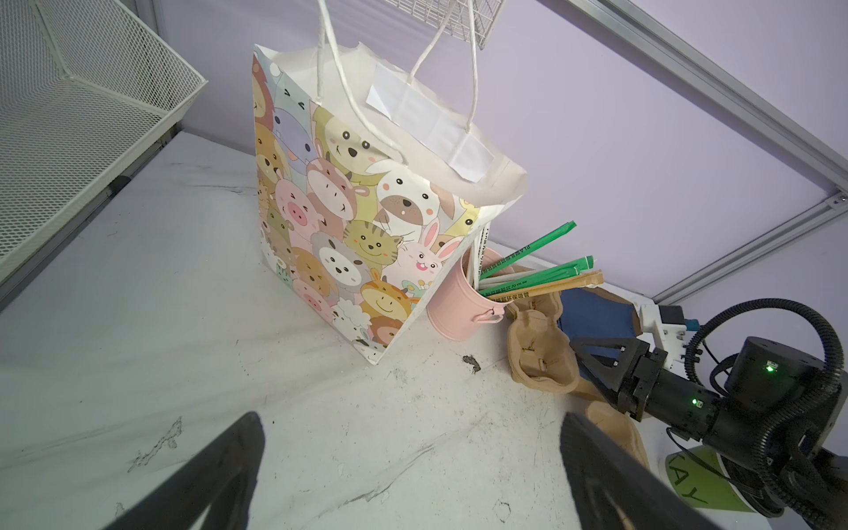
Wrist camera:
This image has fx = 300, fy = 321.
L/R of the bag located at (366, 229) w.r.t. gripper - left
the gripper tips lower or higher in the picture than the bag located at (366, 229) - lower
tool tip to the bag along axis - 7.0 inches
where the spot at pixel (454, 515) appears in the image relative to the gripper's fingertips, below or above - below
